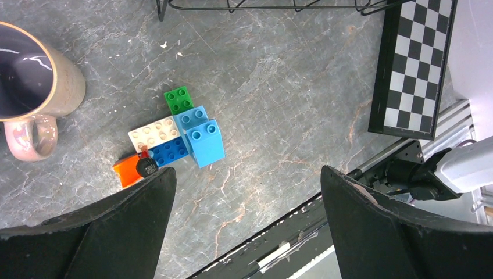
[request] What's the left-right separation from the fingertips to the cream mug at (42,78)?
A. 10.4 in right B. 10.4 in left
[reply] B.
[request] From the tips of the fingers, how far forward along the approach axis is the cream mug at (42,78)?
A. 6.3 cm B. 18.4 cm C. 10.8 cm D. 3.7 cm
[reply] B.
